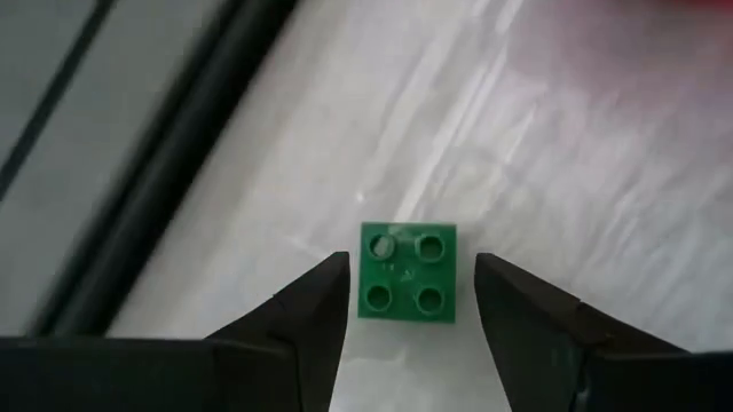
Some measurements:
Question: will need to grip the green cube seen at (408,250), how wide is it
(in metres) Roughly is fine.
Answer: about 0.03 m

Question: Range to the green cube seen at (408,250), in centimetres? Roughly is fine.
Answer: about 12 cm

